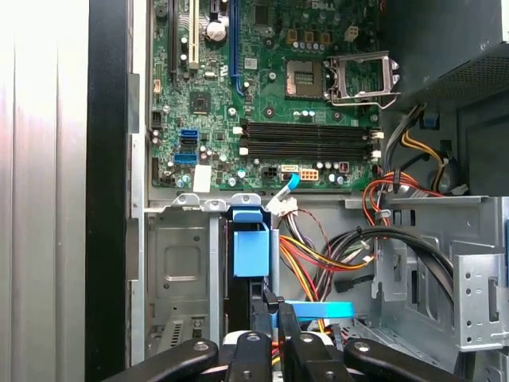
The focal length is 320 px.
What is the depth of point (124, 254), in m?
0.155
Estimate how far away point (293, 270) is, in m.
0.272
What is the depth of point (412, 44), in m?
0.302
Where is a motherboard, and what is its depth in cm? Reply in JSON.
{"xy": [250, 73], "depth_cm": 32.6}
